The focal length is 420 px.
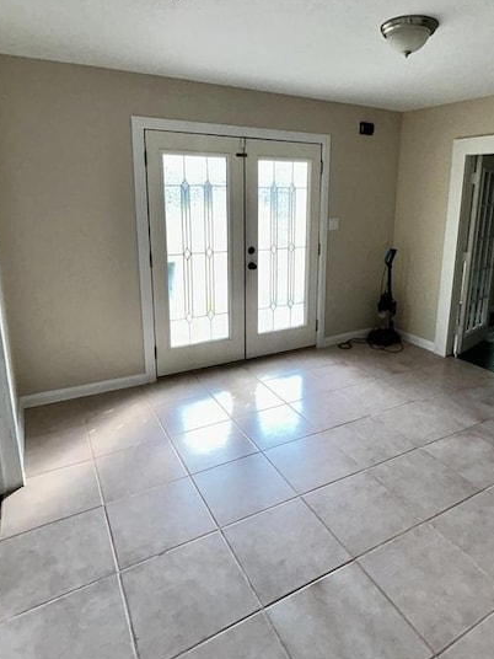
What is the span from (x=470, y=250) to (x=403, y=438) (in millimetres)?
2065

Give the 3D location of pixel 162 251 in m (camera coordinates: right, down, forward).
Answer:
(-0.64, -0.64, 3.34)

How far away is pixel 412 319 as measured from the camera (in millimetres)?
4335

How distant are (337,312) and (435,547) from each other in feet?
8.68

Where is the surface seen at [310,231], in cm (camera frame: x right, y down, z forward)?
(61, -95, 389)

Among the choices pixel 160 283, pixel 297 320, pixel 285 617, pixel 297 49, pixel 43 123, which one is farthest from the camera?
pixel 297 320

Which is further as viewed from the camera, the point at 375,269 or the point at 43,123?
the point at 375,269

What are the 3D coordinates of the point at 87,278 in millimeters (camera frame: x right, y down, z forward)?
(-1152, -404, 3216)

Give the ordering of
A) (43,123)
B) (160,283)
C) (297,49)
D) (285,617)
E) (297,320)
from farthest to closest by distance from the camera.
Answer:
(297,320), (160,283), (43,123), (297,49), (285,617)

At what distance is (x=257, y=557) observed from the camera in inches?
78.0

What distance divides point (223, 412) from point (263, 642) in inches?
64.1

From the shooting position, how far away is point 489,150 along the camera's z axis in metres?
3.18

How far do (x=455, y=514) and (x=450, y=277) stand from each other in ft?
7.68

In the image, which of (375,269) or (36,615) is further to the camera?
(375,269)

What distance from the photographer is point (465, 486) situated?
90.7 inches

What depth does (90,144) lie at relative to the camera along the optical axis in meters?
2.93

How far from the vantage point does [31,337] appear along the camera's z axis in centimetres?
318

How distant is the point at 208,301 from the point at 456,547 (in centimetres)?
246

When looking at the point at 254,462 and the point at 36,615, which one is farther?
the point at 254,462

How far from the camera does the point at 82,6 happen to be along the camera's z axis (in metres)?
1.84

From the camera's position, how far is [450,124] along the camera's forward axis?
11.5 ft

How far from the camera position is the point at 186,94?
308cm

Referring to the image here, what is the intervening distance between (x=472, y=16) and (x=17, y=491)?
3277 millimetres
